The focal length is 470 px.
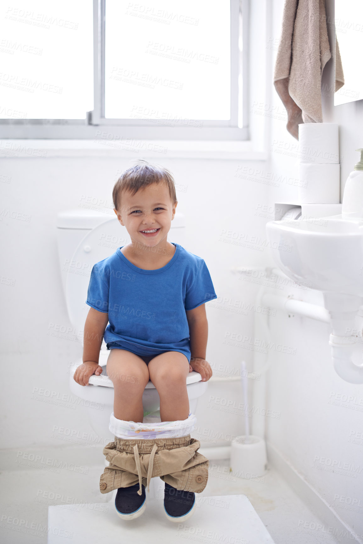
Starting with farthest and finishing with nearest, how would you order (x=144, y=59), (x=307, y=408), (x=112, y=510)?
1. (x=144, y=59)
2. (x=307, y=408)
3. (x=112, y=510)

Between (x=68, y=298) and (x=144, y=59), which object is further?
(x=144, y=59)

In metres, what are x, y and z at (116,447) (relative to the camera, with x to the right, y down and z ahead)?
(-0.14, 0.37, 0.98)

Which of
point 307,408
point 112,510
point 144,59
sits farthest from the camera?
point 144,59

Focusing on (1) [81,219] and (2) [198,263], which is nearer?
(2) [198,263]

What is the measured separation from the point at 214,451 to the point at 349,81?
3.99 feet

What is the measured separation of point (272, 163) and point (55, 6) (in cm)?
91

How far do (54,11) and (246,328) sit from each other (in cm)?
127

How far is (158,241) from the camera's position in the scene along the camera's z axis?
41.9 inches

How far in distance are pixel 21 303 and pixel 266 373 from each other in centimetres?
87

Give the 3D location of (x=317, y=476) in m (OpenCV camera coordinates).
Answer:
(0.38, 0.57, 1.31)

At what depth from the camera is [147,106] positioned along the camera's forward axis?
1.68m

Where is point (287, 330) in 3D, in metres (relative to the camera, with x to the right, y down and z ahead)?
(0.34, 0.19, 1.48)

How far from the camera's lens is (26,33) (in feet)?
5.13

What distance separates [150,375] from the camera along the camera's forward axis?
1026 millimetres

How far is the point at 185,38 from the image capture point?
5.49 feet

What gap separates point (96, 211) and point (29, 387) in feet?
2.04

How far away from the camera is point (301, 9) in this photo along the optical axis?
46.4 inches

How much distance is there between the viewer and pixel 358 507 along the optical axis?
1.11 m

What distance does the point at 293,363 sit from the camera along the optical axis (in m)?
1.45

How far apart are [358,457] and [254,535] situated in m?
0.33

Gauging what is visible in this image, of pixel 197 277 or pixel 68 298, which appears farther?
pixel 68 298

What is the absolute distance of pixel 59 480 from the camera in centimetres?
148
